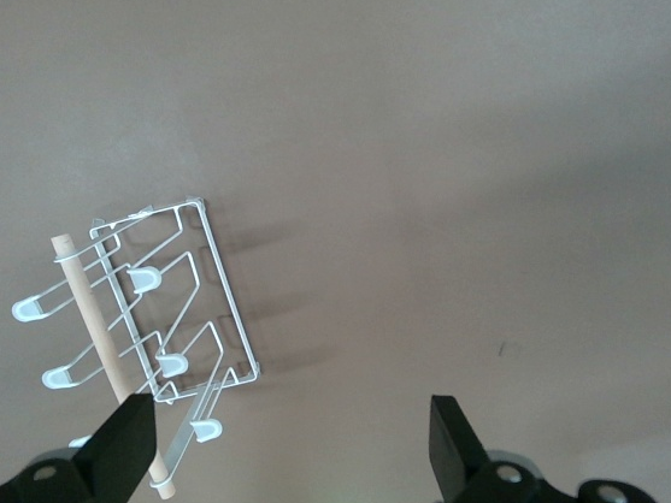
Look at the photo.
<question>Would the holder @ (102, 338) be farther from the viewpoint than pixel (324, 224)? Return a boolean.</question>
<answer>False</answer>
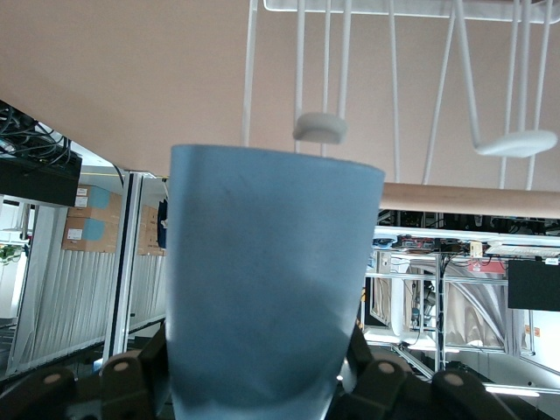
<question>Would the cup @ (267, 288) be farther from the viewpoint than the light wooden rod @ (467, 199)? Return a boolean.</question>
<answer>False</answer>
